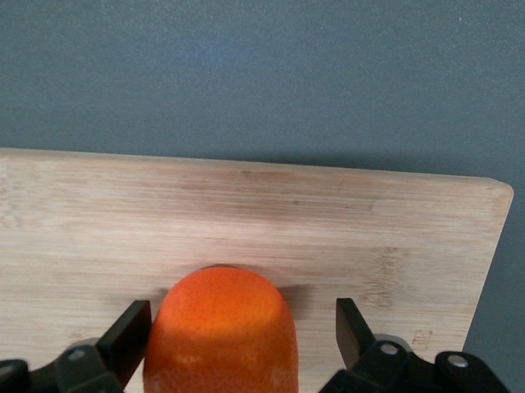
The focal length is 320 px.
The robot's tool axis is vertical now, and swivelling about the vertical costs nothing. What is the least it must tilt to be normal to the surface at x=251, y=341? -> 60°
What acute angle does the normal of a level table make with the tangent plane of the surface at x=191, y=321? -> 21°
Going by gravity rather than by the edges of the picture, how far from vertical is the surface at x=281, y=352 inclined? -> 25°
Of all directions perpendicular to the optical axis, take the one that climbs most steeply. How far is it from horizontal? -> 18°
